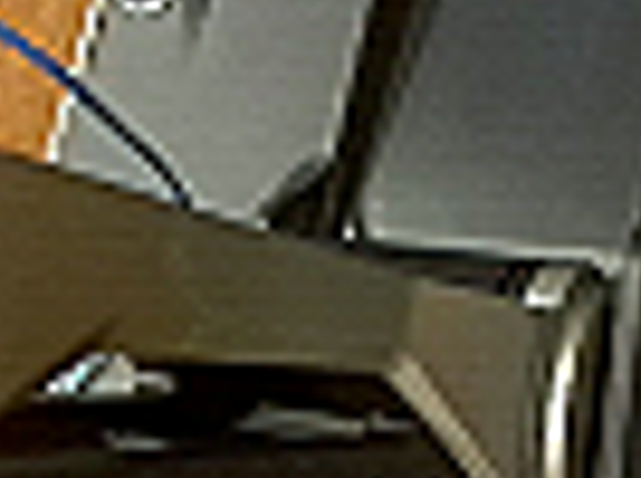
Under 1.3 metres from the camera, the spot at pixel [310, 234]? yes
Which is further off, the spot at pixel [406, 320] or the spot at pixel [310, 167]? The spot at pixel [310, 167] is deeper.
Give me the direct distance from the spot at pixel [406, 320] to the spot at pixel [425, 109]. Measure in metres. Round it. About 0.26 metres apart.
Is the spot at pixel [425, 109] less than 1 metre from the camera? yes
